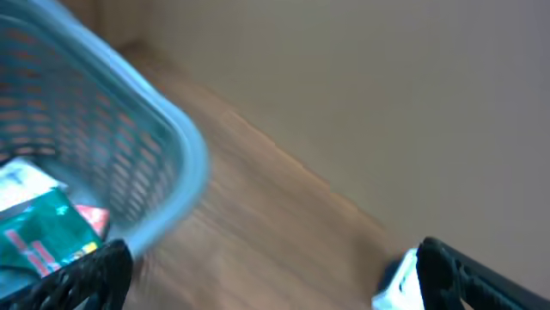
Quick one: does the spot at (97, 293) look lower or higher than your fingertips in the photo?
lower

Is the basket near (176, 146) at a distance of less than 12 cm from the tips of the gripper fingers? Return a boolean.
false

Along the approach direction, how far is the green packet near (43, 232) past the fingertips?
18.9 cm

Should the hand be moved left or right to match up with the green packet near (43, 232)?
left

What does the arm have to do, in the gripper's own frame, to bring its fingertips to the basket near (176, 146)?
8.9 cm to the left; 3.1 cm down; 15.8 cm forward

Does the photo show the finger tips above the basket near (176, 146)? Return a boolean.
false

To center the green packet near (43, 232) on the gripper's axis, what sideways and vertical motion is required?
28.3 cm to the left; 16.0 cm down

